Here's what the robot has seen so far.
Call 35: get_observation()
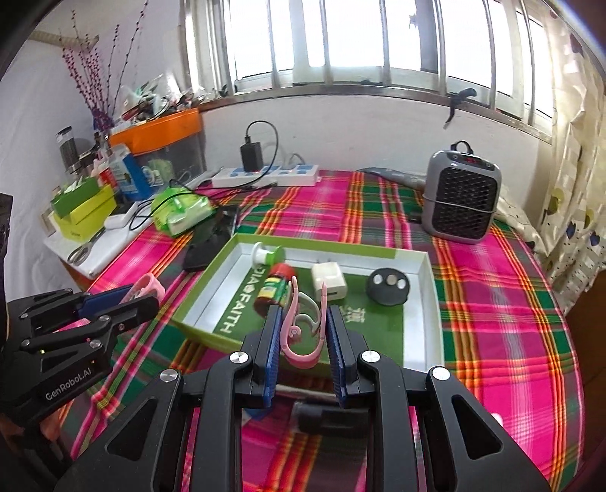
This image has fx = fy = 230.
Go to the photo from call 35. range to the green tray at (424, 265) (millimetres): 240
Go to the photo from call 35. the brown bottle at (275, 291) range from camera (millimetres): 217
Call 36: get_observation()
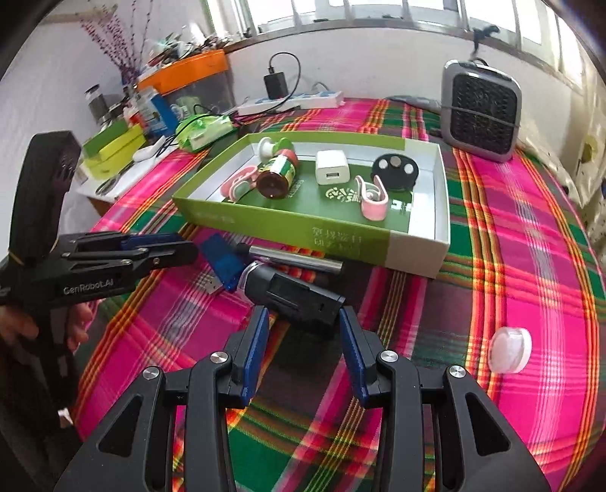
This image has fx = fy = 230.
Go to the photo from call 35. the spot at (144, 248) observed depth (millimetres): 355
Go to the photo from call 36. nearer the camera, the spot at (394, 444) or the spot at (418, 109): spot at (394, 444)
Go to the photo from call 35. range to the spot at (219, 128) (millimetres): 588
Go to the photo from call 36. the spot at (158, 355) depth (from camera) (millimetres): 136
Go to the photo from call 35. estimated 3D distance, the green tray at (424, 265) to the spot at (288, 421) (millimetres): 212
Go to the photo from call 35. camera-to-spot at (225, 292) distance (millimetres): 262
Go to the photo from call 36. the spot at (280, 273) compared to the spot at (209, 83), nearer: spot at (280, 273)
